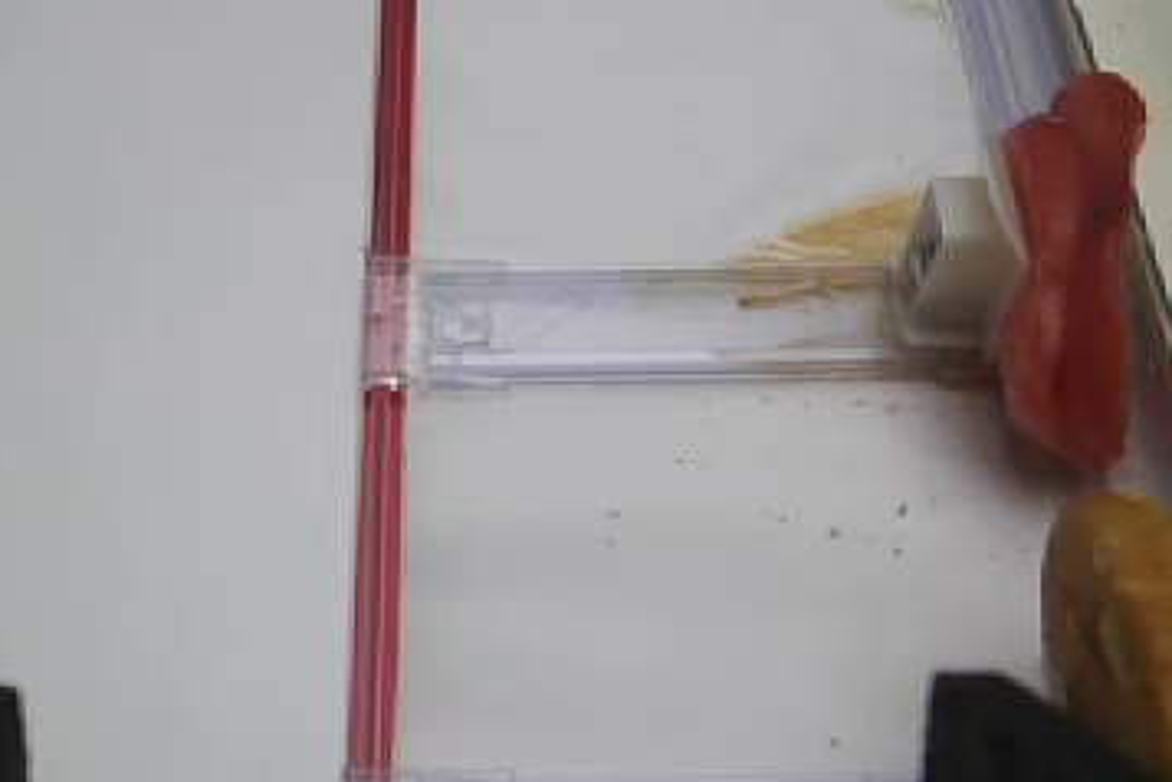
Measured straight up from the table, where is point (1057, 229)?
Measured up from the table, point (1057, 229) is at 2.1 inches.
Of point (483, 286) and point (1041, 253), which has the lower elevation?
The one that's lower is point (483, 286).
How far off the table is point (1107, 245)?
Point (1107, 245) is 2.2 inches above the table.
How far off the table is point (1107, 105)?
Relative to the table, the height of point (1107, 105) is 2.5 inches.
